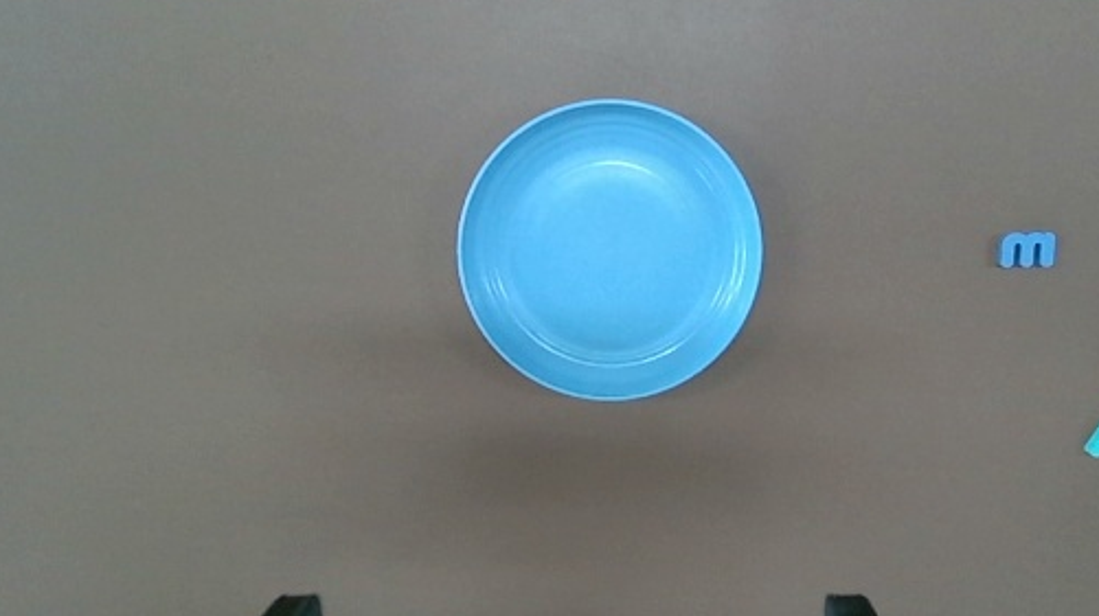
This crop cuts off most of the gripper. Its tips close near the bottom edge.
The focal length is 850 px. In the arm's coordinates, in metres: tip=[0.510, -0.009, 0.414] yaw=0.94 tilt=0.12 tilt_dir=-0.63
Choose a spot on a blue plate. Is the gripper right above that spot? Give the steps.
Blue plate: pixel (608, 251)
Where the gripper would land: (613, 255)
Error right in the image ≈ -0.002 m
Error up in the image ≈ 0.003 m
Image right, in the arm's axes = (cos(yaw), sin(yaw)) = (cos(0.94), sin(0.94)) = (0.590, 0.808)
Image up, in the arm's axes = (-sin(yaw), cos(yaw)) = (-0.808, 0.590)
Move = error right · image right + error up · image up = -0.002 · (0.590, 0.808) + 0.003 · (-0.808, 0.590) = (-0.004, 0.000) m
New position = tip + move = (0.510, -0.009) + (-0.004, 0.000) = (0.506, -0.009) m
Length of the move = √((-0.004)² + 0.000²) = 0.004 m
Lined up (within 0.02 m)? 0.004 < 0.02, so yes
